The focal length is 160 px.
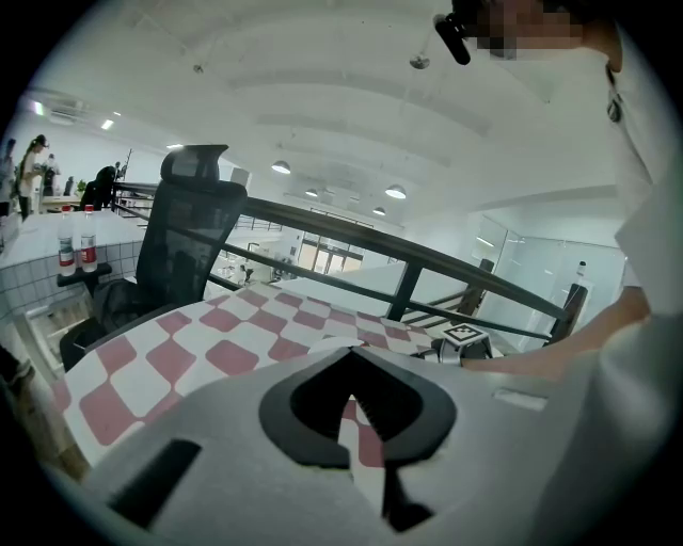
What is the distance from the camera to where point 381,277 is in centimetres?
201.0

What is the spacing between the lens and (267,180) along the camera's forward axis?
203.93 inches

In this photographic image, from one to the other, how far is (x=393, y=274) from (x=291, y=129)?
457.2 centimetres

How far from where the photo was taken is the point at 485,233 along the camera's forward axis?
306.0 cm

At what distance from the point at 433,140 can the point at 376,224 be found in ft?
12.08

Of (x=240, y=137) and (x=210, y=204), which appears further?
(x=240, y=137)

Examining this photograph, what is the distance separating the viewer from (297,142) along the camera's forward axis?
385.0cm

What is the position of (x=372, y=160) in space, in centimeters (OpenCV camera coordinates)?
(78.4, -314.4, 398.0)

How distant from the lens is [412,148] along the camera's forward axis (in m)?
3.17

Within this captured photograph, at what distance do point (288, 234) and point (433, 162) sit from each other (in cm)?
567.0

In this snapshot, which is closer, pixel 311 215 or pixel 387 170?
pixel 311 215

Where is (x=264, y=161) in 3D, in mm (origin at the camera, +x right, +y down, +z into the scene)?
(-2667, -3660, 4398)

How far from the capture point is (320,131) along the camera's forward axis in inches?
132.92

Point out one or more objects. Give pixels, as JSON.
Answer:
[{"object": "black chair", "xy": [183, 236]}]

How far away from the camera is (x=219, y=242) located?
446mm

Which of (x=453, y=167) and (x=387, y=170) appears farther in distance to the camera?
(x=387, y=170)

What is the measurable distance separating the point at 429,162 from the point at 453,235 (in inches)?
78.54

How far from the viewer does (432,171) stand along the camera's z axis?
11.784 feet
